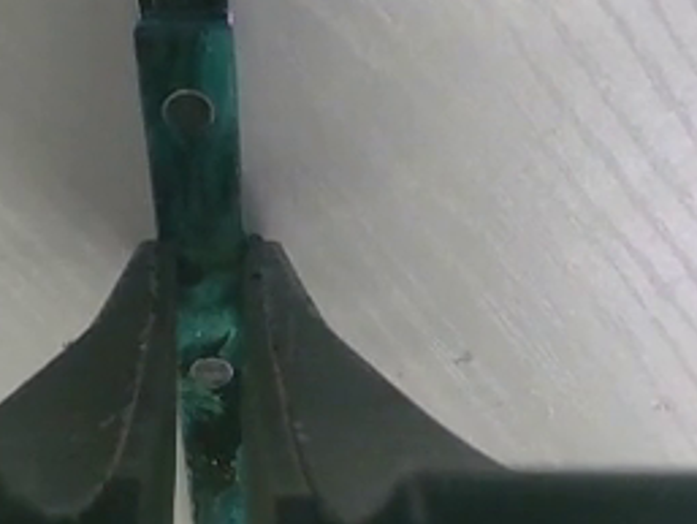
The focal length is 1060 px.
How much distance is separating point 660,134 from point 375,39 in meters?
0.04

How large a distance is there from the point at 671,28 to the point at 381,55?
0.118 ft

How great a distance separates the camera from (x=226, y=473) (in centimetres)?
16.7

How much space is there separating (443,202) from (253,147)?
0.03 meters

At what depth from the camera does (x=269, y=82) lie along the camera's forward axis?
135 mm

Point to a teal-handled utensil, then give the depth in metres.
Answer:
(191, 123), 0.123 metres

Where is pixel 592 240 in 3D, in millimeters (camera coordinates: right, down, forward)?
(34, -3, 156)

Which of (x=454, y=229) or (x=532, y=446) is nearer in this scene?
(x=454, y=229)

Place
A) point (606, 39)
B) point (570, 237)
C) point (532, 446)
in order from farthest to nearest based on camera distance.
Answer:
point (532, 446) > point (570, 237) > point (606, 39)

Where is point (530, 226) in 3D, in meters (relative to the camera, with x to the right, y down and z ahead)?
(0.025, -0.005, 0.154)

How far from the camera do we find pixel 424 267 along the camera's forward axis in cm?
15.8

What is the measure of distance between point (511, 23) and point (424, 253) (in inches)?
1.52

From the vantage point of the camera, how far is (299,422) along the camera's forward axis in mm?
86

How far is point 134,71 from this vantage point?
0.13m

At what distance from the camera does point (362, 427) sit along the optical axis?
0.09 metres

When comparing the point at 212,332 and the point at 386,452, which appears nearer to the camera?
the point at 386,452

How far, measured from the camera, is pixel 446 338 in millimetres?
168

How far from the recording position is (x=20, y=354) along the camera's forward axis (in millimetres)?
165
